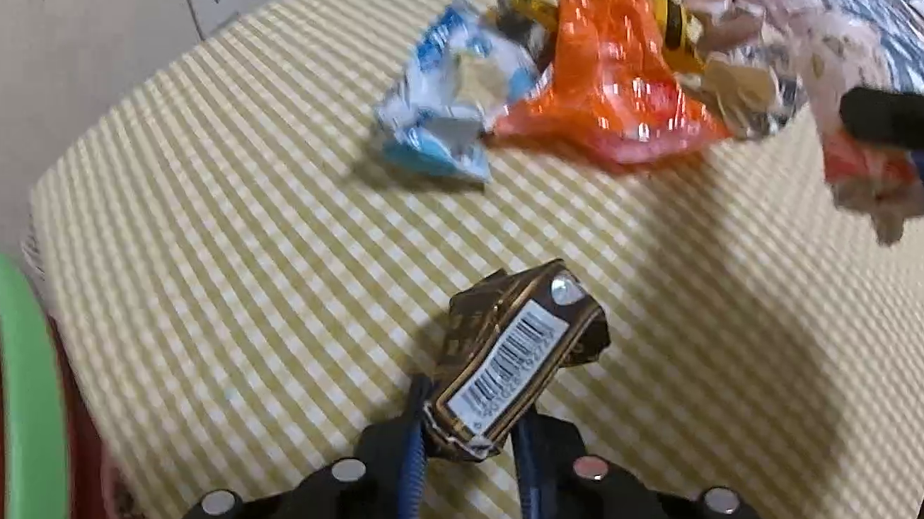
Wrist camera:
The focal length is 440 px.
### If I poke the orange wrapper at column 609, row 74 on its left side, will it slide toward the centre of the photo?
no

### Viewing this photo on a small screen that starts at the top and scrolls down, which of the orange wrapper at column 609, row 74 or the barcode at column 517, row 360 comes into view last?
the barcode

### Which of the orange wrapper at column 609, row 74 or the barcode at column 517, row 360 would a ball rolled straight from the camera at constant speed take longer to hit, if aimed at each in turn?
the orange wrapper

